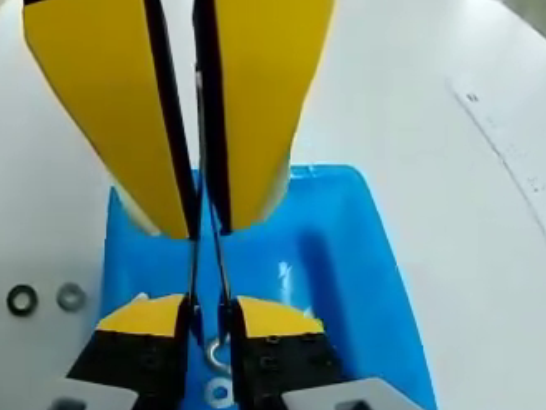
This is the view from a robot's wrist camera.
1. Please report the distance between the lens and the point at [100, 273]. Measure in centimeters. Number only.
17.3
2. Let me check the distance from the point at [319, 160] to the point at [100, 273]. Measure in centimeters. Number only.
16.4
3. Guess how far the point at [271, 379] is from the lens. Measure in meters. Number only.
0.073
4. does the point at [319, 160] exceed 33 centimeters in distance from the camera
no
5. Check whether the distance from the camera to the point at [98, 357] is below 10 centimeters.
yes
